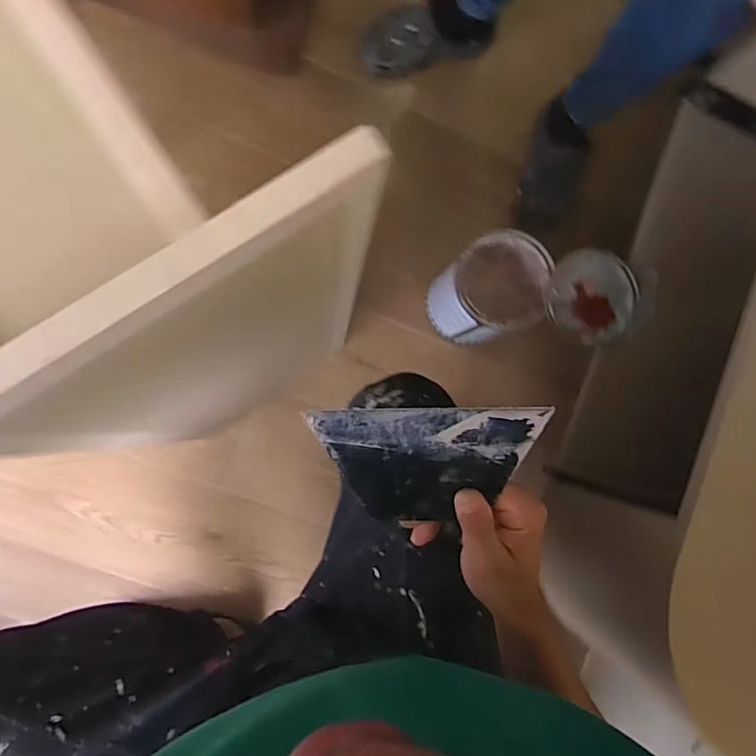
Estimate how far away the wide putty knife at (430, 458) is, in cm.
34.2
